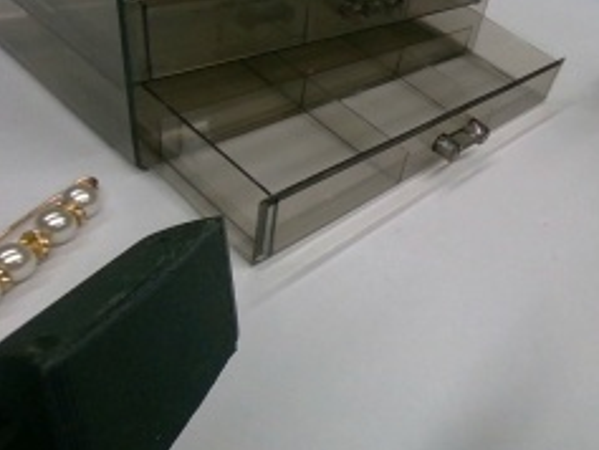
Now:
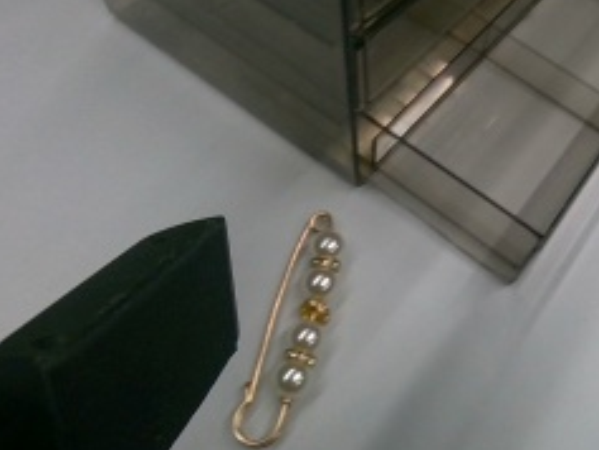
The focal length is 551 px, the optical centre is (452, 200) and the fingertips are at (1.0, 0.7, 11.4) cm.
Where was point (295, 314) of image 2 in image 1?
[14, 239]
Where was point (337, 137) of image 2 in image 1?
[118, 104]
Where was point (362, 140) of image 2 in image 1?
[142, 112]
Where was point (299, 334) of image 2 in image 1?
[3, 252]
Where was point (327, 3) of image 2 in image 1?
out of view
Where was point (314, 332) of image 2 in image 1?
[21, 256]
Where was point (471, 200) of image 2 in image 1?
[222, 167]
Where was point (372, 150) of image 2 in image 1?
[158, 133]
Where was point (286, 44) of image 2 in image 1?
[84, 7]
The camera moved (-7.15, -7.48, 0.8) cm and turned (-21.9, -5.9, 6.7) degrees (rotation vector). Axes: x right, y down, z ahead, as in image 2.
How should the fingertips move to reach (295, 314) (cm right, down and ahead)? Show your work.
Same point in image 1: (14, 239)
Lens distortion: small
Without the rotation = (14, 239) rotated by (21.9, 5.9, -6.7) degrees = (84, 75)
Disparity in y = 75 − 314 = -239 px
Pixels from centre = 75 − 200 = -125 px
Depth = (focal length × move down − pixels from centre × move ahead) / disparity = (551 × (-7.48) − (-125) × 0.8) / (-239) = (-4121.48 − (-100)) / (-239) = -4021.48 / (-239) = 16.8 cm
Right of the camera = (x − centre x) × depth / focal length = (295 − 452) × 16.8 / 551 = -4.8 cm
Down from the camera = (y − centre y) × depth / focal length = (314 − 200) × 16.8 / 551 = 3.5 cm
From the fingertips = (right, down, depth) − fingertips = (-4.8, 3.5, 16.8) − (1.0, 0.7, 11.4) = (-5.8, 2.8, 5.4) cm
If I closed now, would that point be between the fingertips? no
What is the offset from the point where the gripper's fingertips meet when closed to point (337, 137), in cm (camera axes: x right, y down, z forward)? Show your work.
Same point in image 1: (118, 104)
Lens distortion: small
Without the rotation = (118, 104) rotated by (21.9, 5.9, -6.7) degrees = (131, -84)
Disparity in y = -84 − 137 = -221 px
Pixels from centre = -84 − 200 = -284 px
Depth = (focal length × move down − pixels from centre × move ahead) / disparity = (551 × (-7.48) − (-284) × 0.8) / (-221) = (-4121.48 − (-227.2)) / (-221) = -3894.28 / (-221) = 17.6 cm
Right of the camera = (x − centre x) × depth / focal length = (337 − 452) × 17.6 / 551 = -3.7 cm
Down from the camera = (y − centre y) × depth / focal length = (137 − 200) × 17.6 / 551 = -2.0 cm
From the fingertips = (right, down, depth) − fingertips = (-3.7, -2.0, 17.6) − (1.0, 0.7, 11.4) = (-4.7, -2.7, 6.2) cm
If I closed now, would that point be between the fingertips? no
